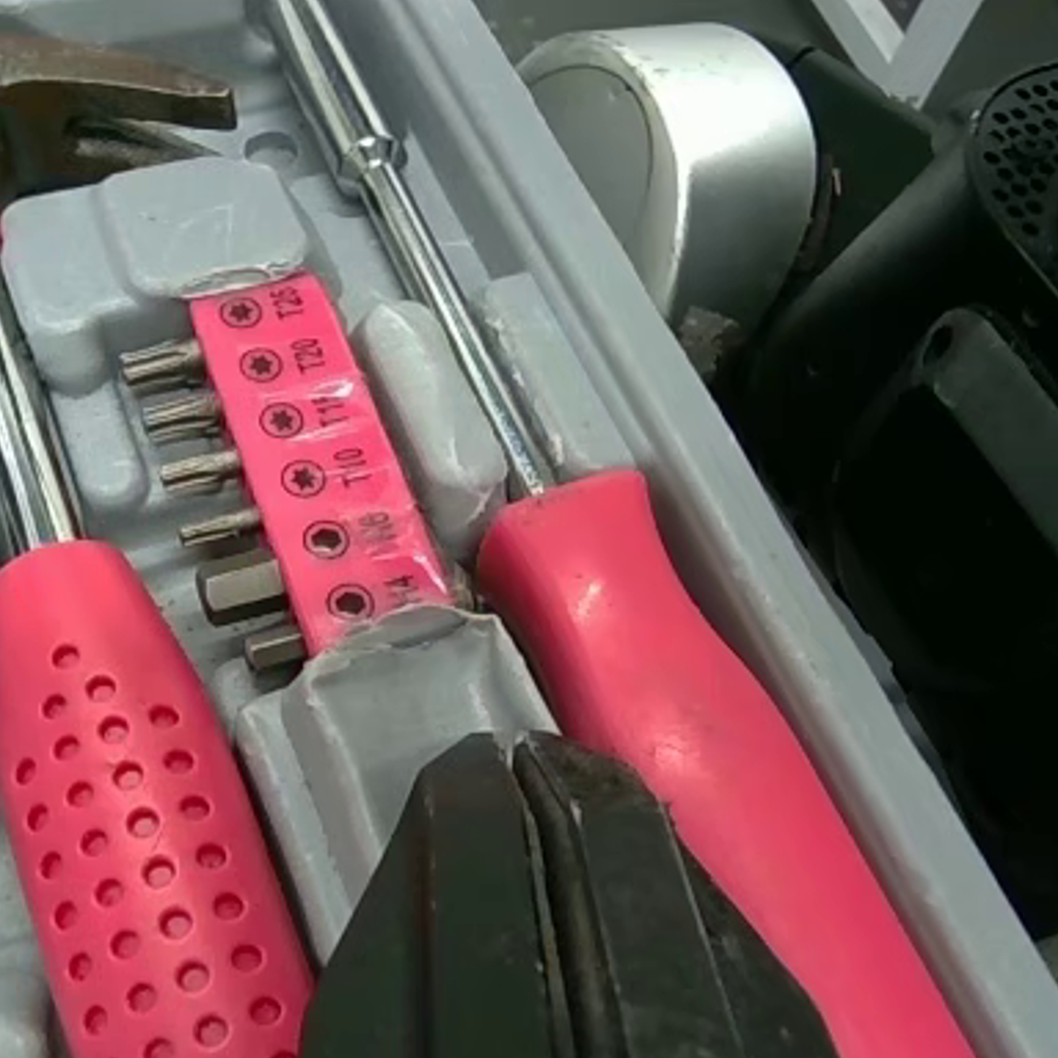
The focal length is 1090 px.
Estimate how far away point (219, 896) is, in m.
0.097
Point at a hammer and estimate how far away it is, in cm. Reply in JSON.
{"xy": [177, 973], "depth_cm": 9.3}
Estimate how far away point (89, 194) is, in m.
0.121
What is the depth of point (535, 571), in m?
0.111
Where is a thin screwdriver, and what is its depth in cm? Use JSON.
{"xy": [648, 687], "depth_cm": 10.5}
